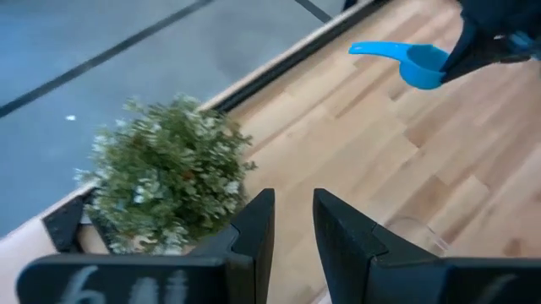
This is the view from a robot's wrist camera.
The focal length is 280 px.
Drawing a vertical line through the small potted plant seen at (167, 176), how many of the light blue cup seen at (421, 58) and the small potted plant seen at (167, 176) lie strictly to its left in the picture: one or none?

None.

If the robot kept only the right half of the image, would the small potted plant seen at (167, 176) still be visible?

No.

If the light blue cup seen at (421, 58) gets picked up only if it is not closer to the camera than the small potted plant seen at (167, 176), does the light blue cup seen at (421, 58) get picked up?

Yes.

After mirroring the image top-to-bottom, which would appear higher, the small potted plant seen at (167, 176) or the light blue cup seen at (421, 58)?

The small potted plant.

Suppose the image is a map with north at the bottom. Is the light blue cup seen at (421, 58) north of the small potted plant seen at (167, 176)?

No.

